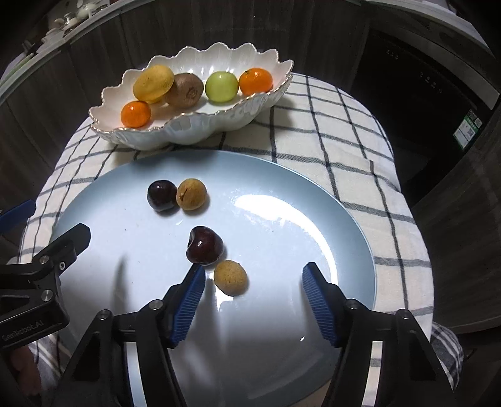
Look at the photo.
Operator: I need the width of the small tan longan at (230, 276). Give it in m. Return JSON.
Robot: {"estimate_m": 0.026}
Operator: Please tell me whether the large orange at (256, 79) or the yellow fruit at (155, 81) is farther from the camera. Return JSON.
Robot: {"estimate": "large orange"}
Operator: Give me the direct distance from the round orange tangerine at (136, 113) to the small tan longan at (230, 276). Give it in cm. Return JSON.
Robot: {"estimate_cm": 24.0}
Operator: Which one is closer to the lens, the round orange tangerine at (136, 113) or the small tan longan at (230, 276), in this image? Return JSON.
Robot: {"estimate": "small tan longan"}
